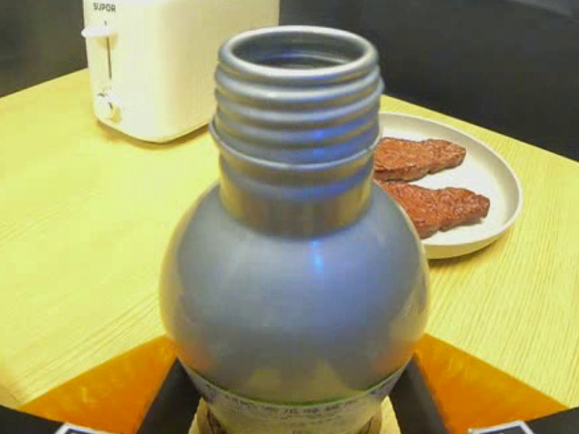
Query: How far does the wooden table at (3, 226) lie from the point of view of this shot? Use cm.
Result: It's 29.5cm away.
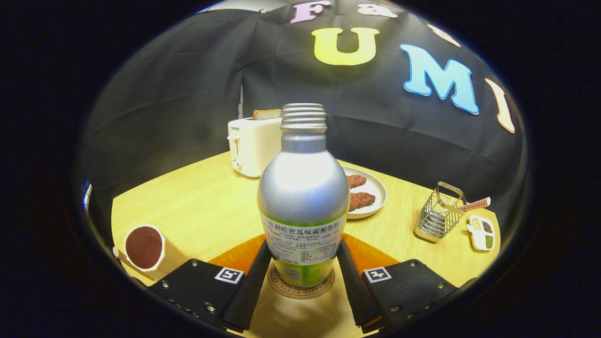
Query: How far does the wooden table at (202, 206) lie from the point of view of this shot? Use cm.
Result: It's 27.8cm away.
